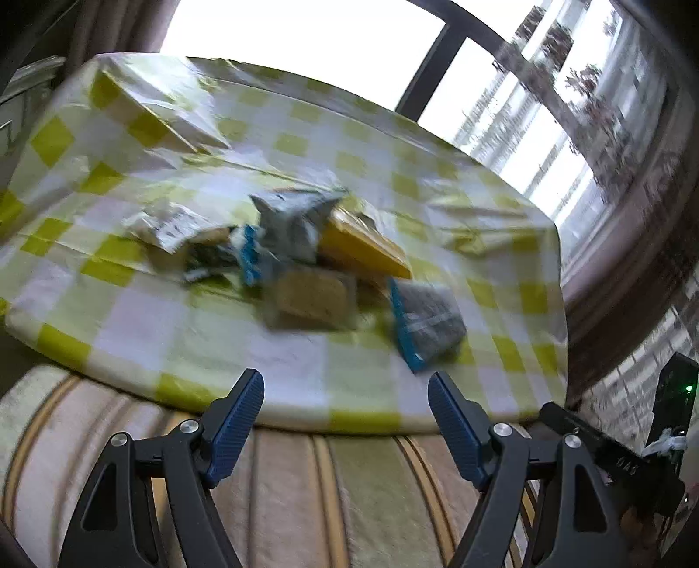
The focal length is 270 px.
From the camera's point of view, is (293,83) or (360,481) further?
(293,83)

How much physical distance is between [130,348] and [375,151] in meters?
0.52

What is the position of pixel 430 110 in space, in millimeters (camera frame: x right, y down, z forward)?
(259, -577, 637)

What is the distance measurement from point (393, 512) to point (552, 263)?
0.48 m

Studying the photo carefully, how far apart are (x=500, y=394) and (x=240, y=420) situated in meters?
0.27

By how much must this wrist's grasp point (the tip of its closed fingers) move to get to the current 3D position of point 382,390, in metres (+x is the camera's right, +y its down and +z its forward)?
(0.029, 0.033, 0.069)

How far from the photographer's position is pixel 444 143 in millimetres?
566

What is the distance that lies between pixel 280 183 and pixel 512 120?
75.3cm

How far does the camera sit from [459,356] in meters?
0.27

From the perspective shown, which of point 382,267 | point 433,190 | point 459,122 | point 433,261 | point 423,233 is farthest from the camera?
point 459,122

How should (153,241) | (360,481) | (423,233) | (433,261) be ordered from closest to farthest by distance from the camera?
(360,481), (153,241), (433,261), (423,233)

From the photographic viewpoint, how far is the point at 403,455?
165 mm

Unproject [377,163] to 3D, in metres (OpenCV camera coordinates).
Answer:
(0.063, -0.266, 0.471)

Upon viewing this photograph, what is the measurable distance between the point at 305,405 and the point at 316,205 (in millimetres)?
145

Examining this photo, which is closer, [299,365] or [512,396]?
[299,365]

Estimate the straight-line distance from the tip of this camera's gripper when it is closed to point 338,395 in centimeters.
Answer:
6.1

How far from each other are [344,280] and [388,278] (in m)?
0.04

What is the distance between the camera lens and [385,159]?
19.06 inches

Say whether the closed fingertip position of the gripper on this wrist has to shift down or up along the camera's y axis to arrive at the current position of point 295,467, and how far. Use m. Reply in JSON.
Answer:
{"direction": "down", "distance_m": 0.060}

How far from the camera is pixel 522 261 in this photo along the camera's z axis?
15.97 inches

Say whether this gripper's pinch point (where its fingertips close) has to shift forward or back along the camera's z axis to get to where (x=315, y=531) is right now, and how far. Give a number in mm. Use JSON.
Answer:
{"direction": "back", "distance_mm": 33}

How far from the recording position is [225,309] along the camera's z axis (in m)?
0.19

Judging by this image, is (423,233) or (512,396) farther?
(423,233)

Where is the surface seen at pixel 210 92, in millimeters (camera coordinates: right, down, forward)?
(-263, -408, 358)

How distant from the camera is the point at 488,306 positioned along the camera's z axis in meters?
0.37

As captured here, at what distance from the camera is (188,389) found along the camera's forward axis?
0.461 ft

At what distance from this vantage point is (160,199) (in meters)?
0.23
